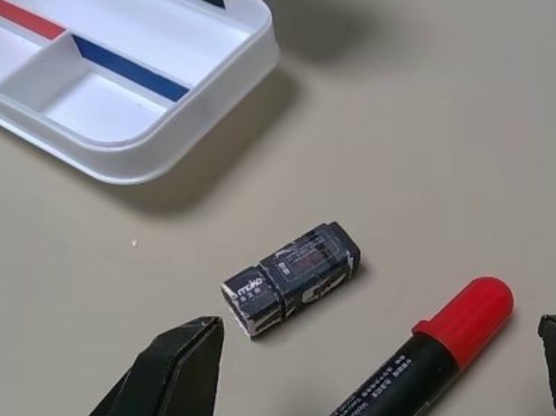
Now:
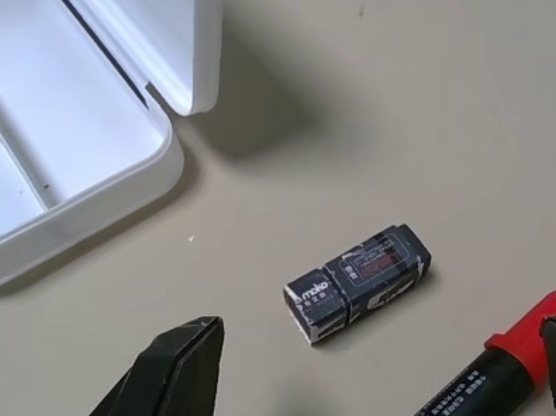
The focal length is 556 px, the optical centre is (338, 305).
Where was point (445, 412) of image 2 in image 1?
[373, 394]
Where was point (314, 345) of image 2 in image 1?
[253, 338]
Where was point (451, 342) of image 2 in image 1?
[381, 330]
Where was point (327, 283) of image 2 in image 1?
[261, 279]
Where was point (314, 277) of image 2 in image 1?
[249, 274]
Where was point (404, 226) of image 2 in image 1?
[334, 224]
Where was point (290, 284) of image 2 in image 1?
[226, 282]
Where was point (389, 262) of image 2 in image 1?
[320, 257]
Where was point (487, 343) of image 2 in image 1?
[414, 329]
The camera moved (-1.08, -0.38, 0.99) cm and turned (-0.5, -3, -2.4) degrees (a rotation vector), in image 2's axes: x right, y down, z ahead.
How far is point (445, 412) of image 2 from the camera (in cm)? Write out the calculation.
In image 1: (373, 394)
Lens distortion: small
With the camera's turn undone = (373, 394) rotated by (0.5, 3, 2.4) degrees = (399, 391)
Parallax in x = 399 - 445 = -46 px
Pixels from centre = 399 - 338 = 61 px
Depth = (focal length * move right - pixels from centre * move ahead) / parallax = (556 * (-1.08) - 61 * 0.99) / (-46) = (-600.48 - 60.39) / (-46) = -660.87 / (-46) = 14.4 cm
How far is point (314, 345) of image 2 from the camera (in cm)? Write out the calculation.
In image 1: (253, 338)
Lens distortion: small
With the camera's turn undone = (253, 338) rotated by (0.5, 3, 2.4) degrees = (281, 330)
Parallax in x = 281 - 314 = -33 px
Pixels from centre = 281 - 338 = -57 px
Depth = (focal length * move right - pixels from centre * move ahead) / parallax = (556 * (-1.08) - (-57) * 0.99) / (-33) = (-600.48 - (-56.43)) / (-33) = -544.05 / (-33) = 16.5 cm
